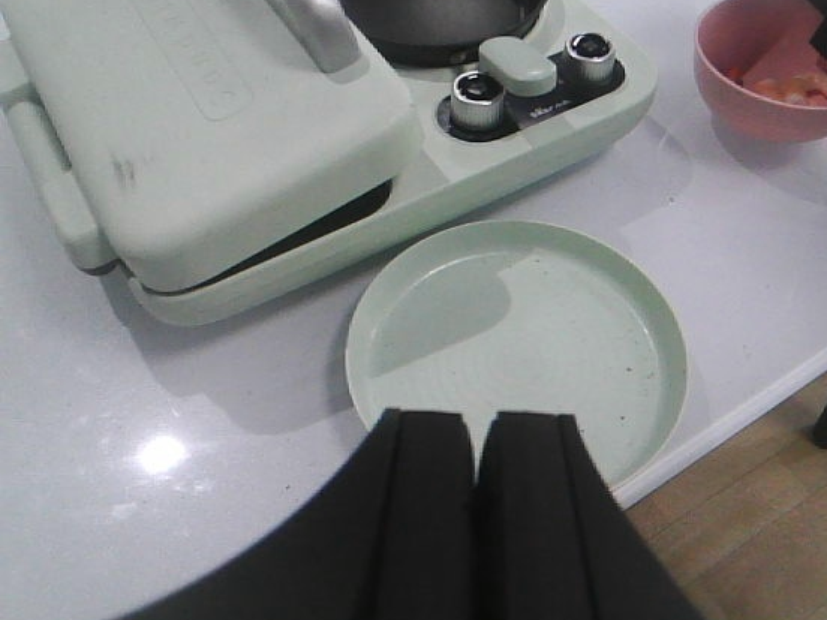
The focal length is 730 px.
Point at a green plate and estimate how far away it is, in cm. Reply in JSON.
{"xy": [495, 316], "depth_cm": 43.0}
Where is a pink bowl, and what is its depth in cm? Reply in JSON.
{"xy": [757, 32], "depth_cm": 56.0}
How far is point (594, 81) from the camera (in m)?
0.47
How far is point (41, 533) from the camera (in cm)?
35.4
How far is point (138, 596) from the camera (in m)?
0.34
